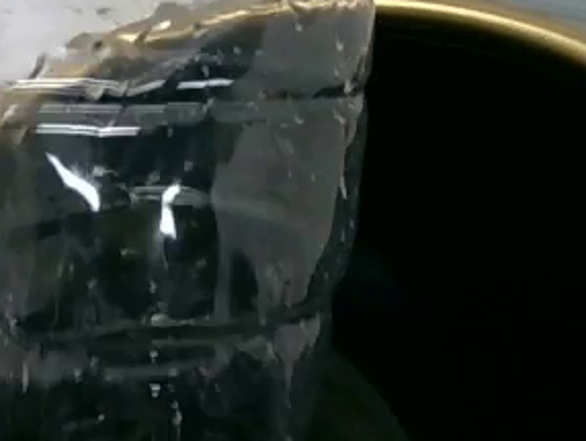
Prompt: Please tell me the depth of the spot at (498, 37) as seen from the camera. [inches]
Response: Around 6.6 inches.

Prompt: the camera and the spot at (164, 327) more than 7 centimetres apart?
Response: yes

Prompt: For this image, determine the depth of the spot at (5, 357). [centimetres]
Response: Around 11.5 centimetres.

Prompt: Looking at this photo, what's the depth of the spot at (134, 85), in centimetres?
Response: Roughly 13.0 centimetres.

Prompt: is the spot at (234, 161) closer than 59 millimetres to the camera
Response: no

